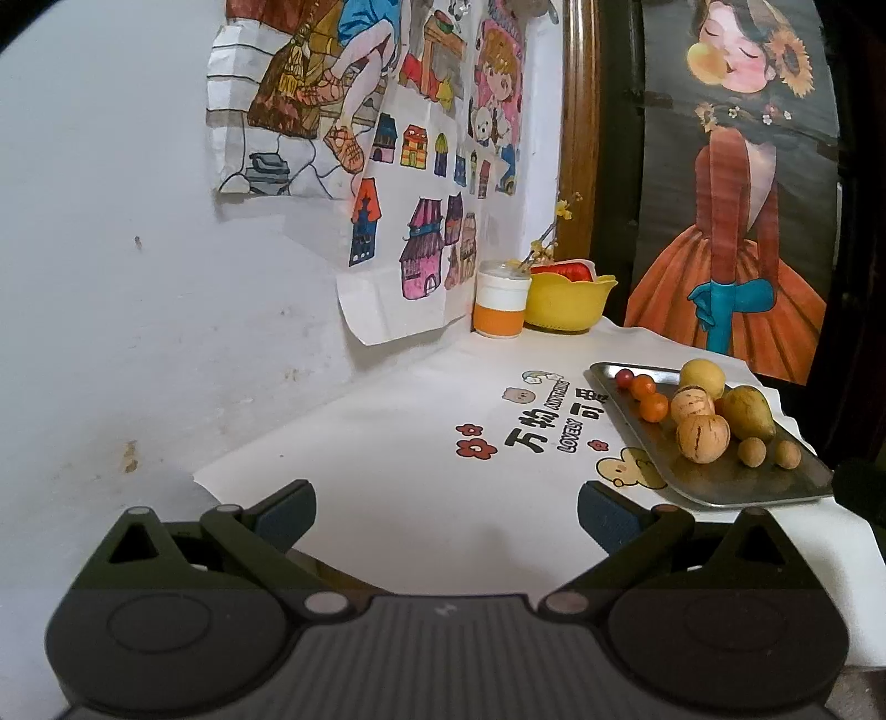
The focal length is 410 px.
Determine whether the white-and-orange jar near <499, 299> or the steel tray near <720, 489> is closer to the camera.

The steel tray

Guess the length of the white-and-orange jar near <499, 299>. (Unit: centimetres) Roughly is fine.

About 12 cm

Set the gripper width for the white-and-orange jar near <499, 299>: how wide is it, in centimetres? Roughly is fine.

About 8 cm

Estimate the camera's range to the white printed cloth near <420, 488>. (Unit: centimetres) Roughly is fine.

About 25 cm

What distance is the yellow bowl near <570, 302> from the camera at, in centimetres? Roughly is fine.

About 63 cm

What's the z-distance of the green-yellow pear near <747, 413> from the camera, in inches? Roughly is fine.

About 13 in

